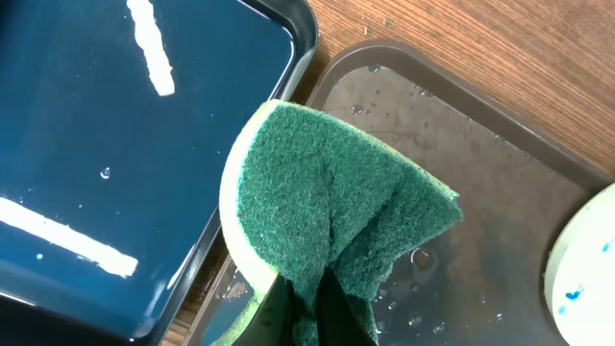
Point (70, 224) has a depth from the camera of 21 centimetres.
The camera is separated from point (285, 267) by 9 centimetres.
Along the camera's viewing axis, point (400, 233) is 10 centimetres out.
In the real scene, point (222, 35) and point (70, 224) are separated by 16 centimetres, point to point.
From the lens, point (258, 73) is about 21 centimetres away.
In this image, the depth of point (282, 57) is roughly 21 centimetres.
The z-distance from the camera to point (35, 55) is 19 centimetres.
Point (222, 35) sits 20 centimetres from the camera.
